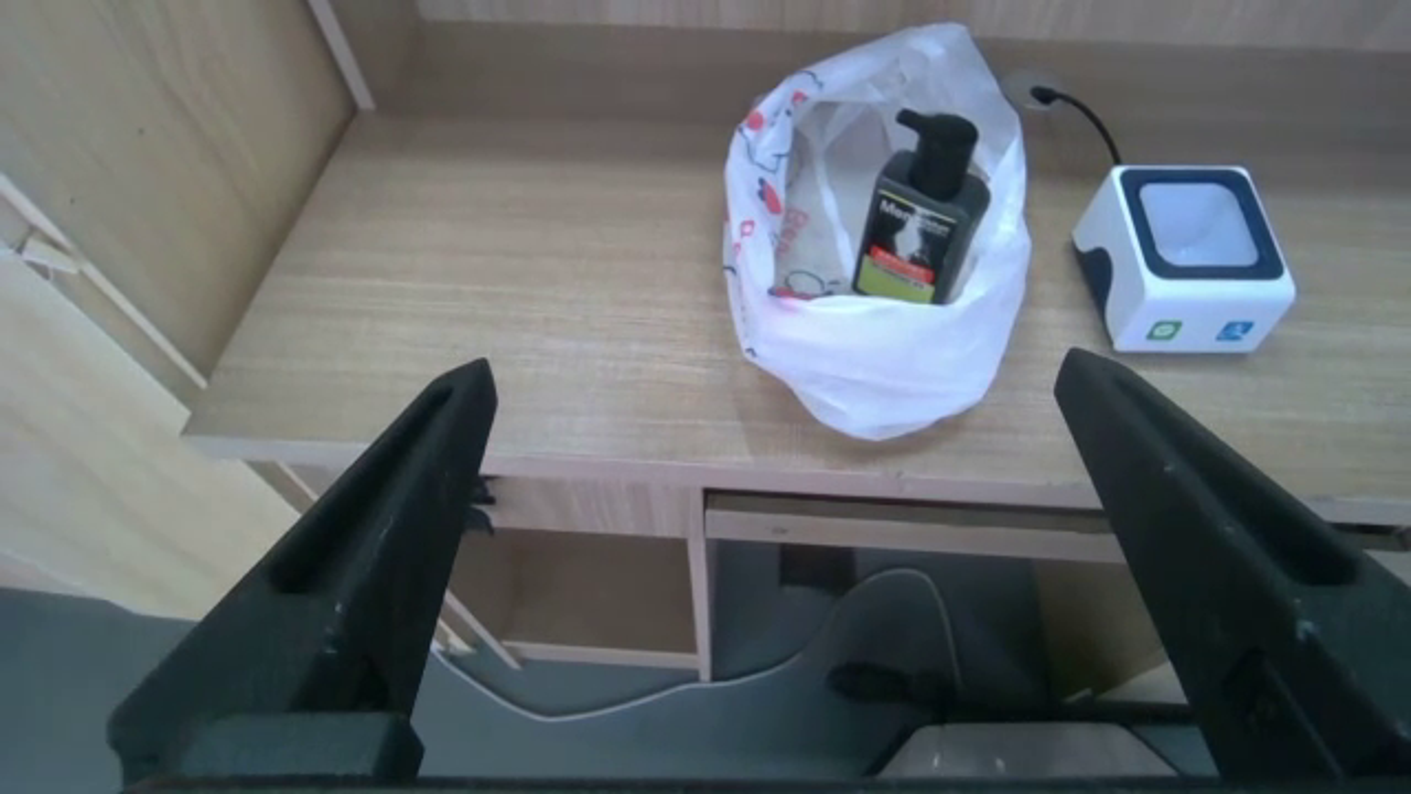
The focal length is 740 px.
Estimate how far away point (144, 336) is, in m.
0.460
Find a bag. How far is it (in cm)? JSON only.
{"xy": [885, 362], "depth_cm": 39.6}
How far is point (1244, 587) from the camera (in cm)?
8.5
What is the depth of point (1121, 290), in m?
0.466
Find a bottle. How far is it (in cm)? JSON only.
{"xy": [929, 206], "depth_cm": 42.1}
